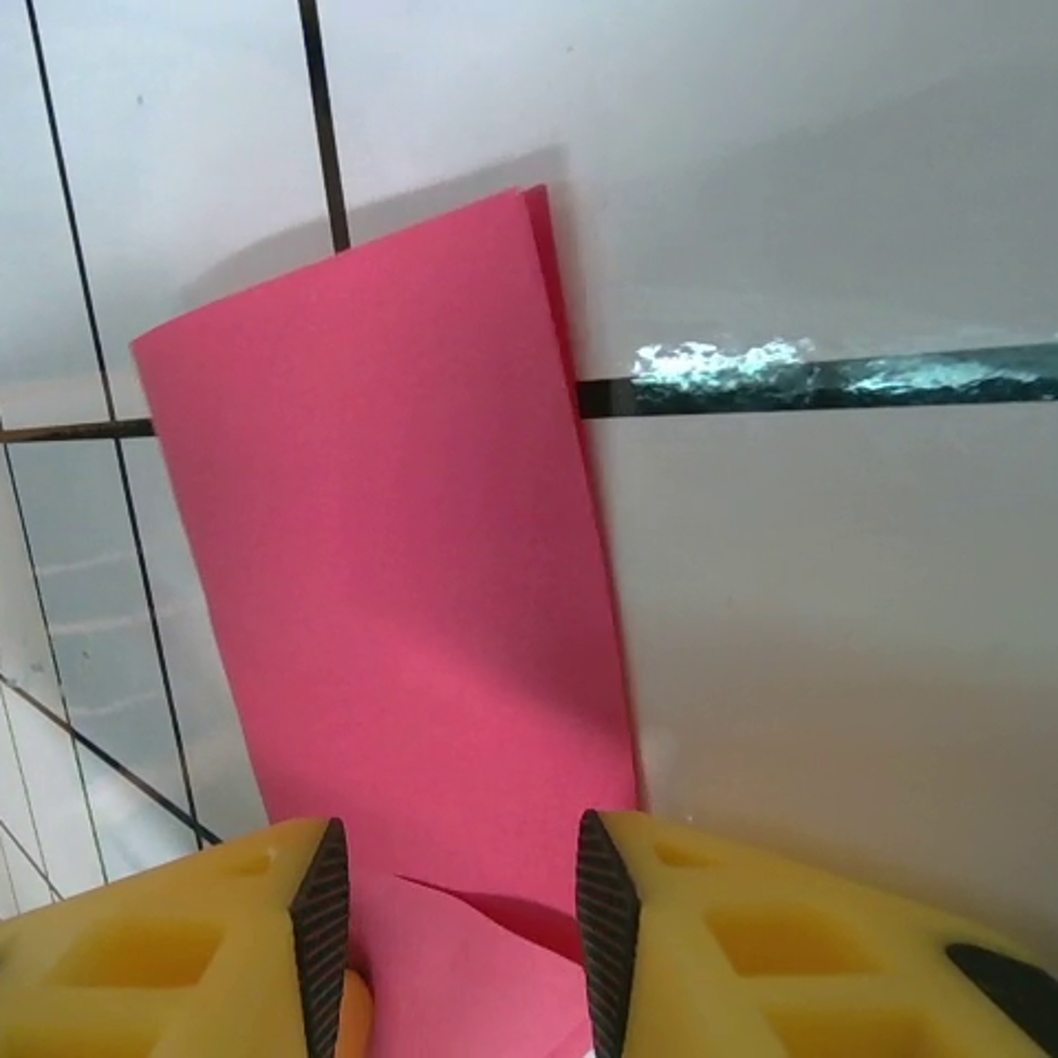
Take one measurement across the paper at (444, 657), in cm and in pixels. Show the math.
Real span: about 9.9 cm
Edge pixels: (334, 258), (523, 944)
Span in the image = sqrt((523 - 334)^2 + (944 - 258)^2) = 712 px
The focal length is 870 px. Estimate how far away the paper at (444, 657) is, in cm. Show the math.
Depth = focal length * real span / span in the image = 870 * 9.9 / 712 = 12.1 cm
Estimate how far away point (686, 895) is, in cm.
7.0
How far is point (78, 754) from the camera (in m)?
0.293
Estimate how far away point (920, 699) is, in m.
0.072
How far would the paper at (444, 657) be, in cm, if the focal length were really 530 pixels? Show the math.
Depth = focal length * real span / span in the image = 530 * 9.9 / 712 = 7.4 cm
